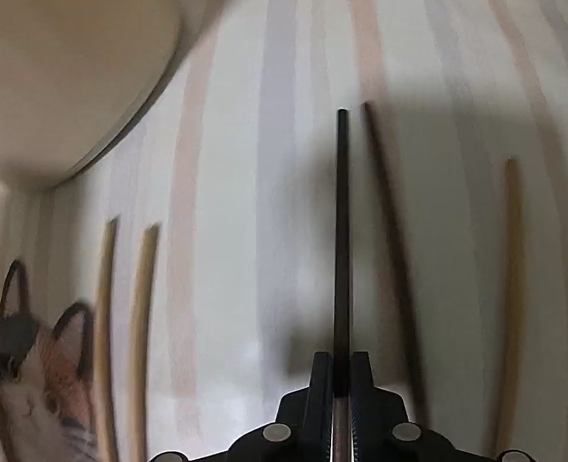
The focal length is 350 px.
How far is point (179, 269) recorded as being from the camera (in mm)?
138

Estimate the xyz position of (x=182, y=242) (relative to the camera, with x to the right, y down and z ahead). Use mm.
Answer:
(-41, 4, 140)

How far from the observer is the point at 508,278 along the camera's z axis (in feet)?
0.362

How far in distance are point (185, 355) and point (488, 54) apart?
0.189 meters

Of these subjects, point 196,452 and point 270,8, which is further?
point 270,8

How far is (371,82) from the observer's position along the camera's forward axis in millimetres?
139

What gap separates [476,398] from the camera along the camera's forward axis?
0.103 metres

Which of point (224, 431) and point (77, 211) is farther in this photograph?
point (77, 211)

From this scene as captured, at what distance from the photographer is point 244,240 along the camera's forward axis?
0.134 meters

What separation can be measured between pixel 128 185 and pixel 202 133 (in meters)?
0.042

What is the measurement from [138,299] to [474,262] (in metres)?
0.134

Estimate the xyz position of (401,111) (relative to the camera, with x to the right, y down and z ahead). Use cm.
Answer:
(4.6, -5.0, 13.3)

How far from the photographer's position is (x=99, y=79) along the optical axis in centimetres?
13.0

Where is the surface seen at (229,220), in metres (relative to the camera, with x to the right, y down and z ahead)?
(-0.021, -0.004, 0.138)

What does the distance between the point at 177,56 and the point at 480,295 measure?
7.12 inches

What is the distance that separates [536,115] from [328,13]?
0.363 ft

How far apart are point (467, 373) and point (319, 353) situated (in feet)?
0.181

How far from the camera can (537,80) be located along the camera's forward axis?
0.124 m

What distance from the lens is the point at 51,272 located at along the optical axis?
155 mm

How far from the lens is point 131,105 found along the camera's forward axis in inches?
6.02

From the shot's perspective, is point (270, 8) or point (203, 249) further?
point (270, 8)
